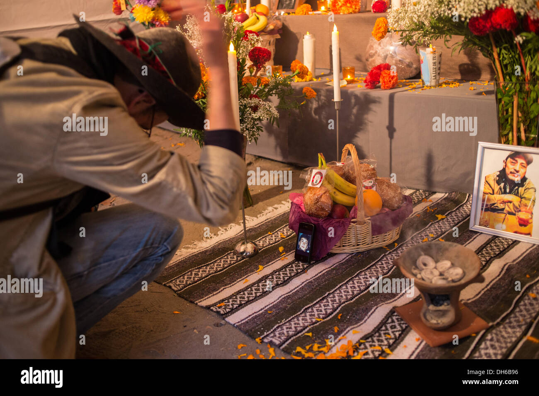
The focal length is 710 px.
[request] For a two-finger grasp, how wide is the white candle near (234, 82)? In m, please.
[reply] 0.02 m
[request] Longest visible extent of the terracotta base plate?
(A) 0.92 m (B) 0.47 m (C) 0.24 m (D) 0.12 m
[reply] C
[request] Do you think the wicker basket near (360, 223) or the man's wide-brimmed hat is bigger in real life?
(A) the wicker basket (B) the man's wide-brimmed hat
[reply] B
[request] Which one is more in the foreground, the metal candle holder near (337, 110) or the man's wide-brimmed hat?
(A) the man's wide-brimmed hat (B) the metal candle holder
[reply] A
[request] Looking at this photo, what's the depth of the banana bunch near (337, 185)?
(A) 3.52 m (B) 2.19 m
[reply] B
